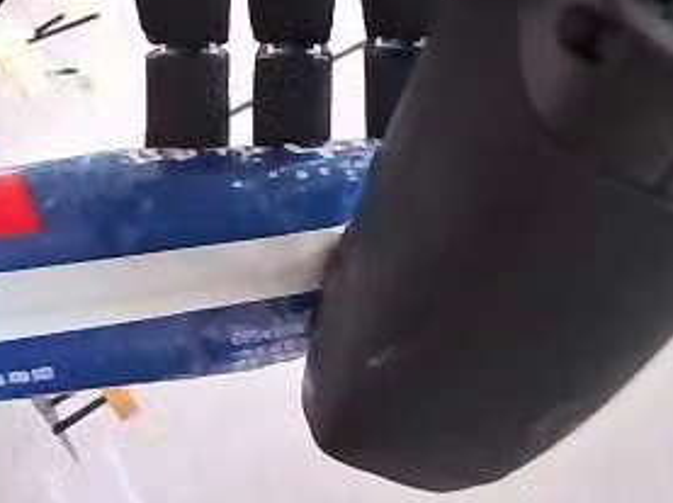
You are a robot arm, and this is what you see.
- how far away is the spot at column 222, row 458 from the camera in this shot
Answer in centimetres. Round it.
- approx. 68 cm
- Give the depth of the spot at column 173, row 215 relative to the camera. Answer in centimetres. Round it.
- approx. 10 cm
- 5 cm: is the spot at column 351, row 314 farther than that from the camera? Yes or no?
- yes
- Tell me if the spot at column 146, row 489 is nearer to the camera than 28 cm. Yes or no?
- no
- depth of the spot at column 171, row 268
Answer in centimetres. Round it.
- approx. 10 cm
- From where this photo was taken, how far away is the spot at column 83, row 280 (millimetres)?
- approx. 98 mm
